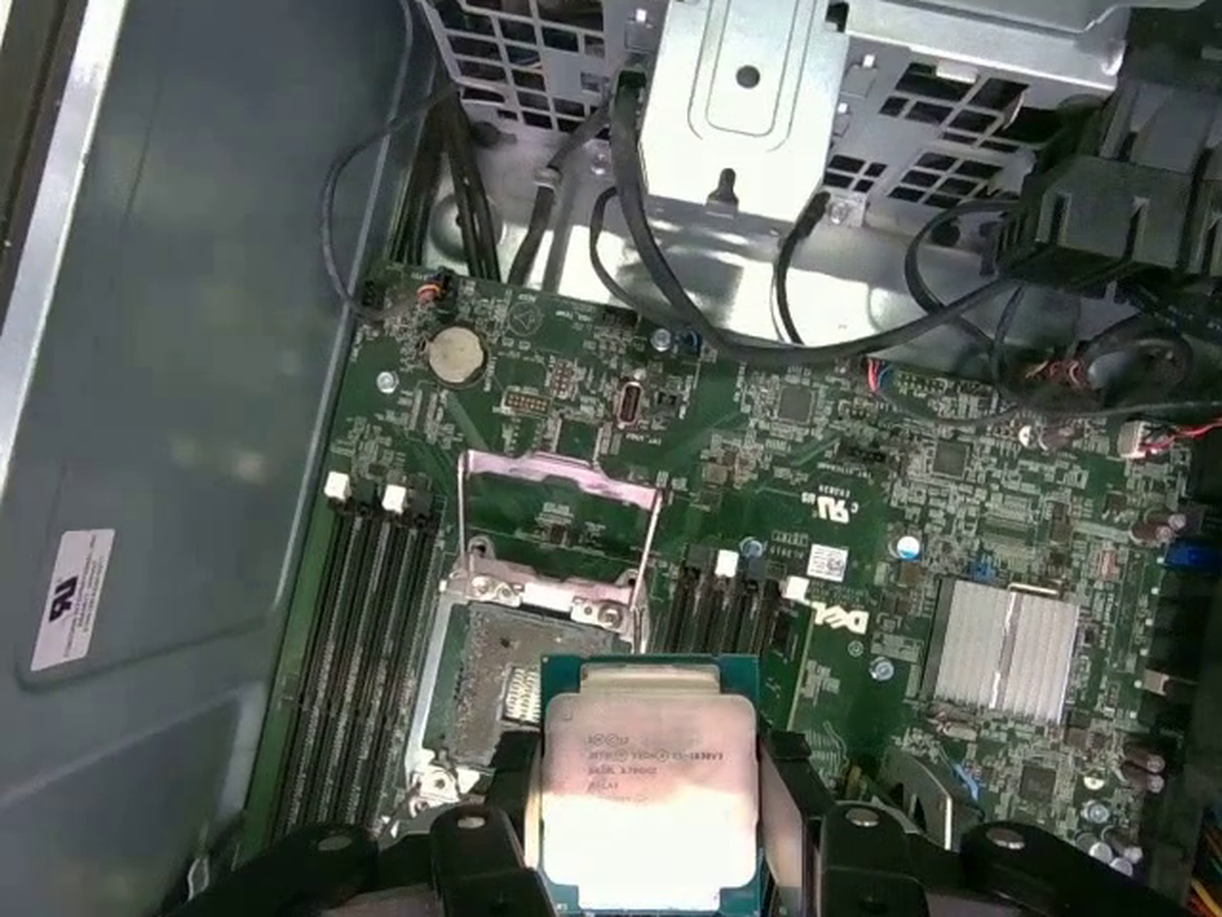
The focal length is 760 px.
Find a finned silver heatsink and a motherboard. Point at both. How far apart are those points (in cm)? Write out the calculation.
Finned silver heatsink: pixel (1003, 644), depth: about 25.6 cm
Motherboard: pixel (558, 476), depth: about 27.2 cm
Offset across the image: about 16.2 cm
Depth offset = 27.2 - 25.6 = 1.6 cm
Total distance = sqrt(offset across the image^2 + depth offset^2) = sqrt(16.2^2 + 1.6^2) = 16.3 cm
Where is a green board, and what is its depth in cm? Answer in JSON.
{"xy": [795, 467], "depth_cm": 27.1}
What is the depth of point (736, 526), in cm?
27.0
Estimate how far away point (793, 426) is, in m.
0.27
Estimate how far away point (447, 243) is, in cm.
29.3
